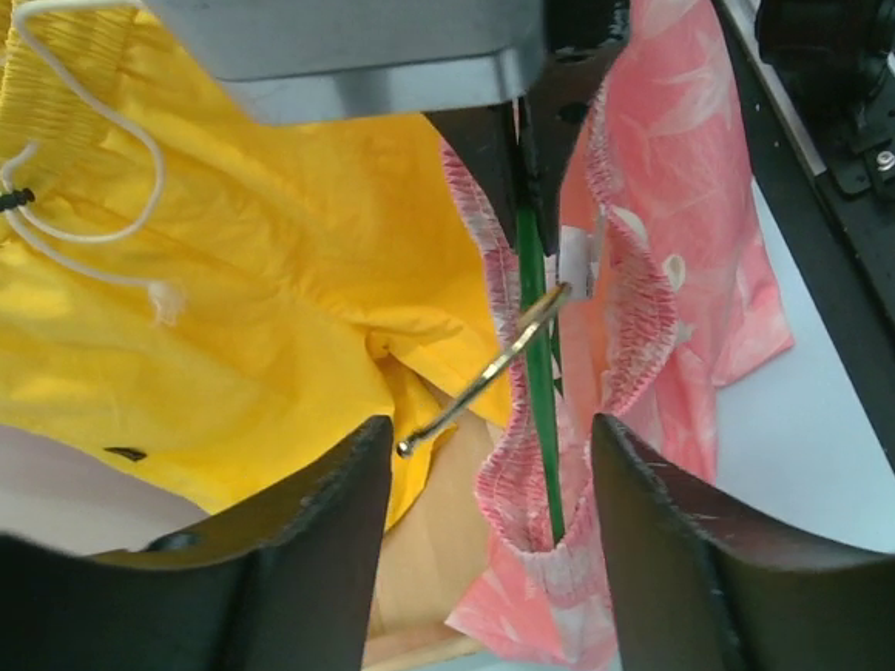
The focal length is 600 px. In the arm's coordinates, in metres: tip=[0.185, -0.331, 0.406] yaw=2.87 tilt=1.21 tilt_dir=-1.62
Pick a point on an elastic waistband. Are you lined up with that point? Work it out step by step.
Elastic waistband: at (42, 111)
Where the gripper would land if lowered vertically: (750, 494)
Gap right in the image ≈ -0.269 m
Gap up in the image ≈ 0.192 m
Image right, in the arm's axes = (cos(yaw), sin(yaw)) = (cos(2.87), sin(2.87)) = (-0.963, 0.268)
Image up, in the arm's axes = (-sin(yaw), cos(yaw)) = (-0.268, -0.963)
Move = gap right × image right + gap up × image up = -0.269 × (-0.963, 0.268) + 0.192 × (-0.268, -0.963) = (0.208, -0.257) m
New position = tip + move = (0.185, -0.331) + (0.208, -0.257) = (0.393, -0.588) m
Length of the move = √(0.208² + (-0.257)²) = 0.331 m
Lined up (within 0.02 m)? 0.331 ≥ 0.02, so no
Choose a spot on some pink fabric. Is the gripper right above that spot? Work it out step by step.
Pink fabric: at (704, 273)
Where the gripper would land if lowered vertically: (750, 494)
Gap right in the image ≈ 0.005 m (measured in the arm's xy plane; from this camera angle, the point appears left of the landing spot)
Gap up in the image ≈ 0.144 m
Image right, in the arm's axes = (cos(yaw), sin(yaw)) = (cos(2.87), sin(2.87)) = (-0.963, 0.268)
Image up, in the arm's axes = (-sin(yaw), cos(yaw)) = (-0.268, -0.963)
Move = gap right × image right + gap up × image up = 0.005 × (-0.963, 0.268) + 0.144 × (-0.268, -0.963) = (-0.043, -0.137) m
New position = tip + move = (0.185, -0.331) + (-0.043, -0.137) = (0.142, -0.468) m
Length of the move = √((-0.043)² + (-0.137)²) = 0.144 m
Lined up (within 0.02 m)? 0.144 ≥ 0.02, so no
